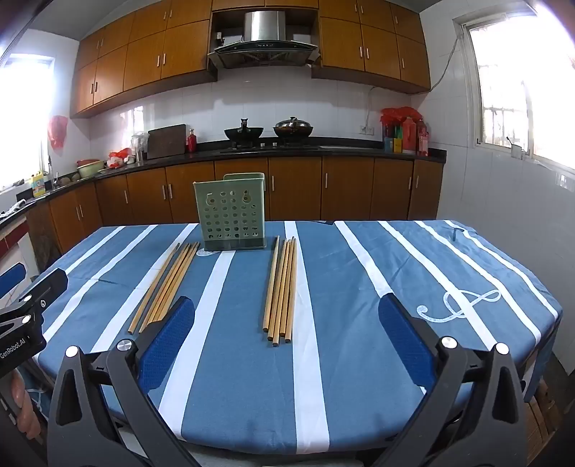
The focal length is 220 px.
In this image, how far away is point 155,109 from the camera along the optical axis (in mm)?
1613

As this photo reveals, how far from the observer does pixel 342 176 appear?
1.51 m

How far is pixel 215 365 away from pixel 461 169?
6.496 feet

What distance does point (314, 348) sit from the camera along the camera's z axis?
0.22 metres

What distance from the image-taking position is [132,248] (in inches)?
16.66

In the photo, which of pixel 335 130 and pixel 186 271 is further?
pixel 335 130

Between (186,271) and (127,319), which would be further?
(186,271)

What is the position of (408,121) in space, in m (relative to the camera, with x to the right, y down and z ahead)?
(1.060, -0.980, 1.553)

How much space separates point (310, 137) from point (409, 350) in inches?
80.66

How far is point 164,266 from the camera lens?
1.182 feet

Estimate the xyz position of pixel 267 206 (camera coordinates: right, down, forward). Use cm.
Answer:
(-14.1, -18.8, 154.9)

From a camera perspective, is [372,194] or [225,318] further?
[372,194]

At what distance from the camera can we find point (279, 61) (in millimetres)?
1480

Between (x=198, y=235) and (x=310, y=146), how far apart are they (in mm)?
1397

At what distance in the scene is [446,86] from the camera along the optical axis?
1228mm

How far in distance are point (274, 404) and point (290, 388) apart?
23 mm

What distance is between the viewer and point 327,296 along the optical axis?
11.76 inches

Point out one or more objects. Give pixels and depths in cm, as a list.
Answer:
- holder [232,214]: 39.9 cm
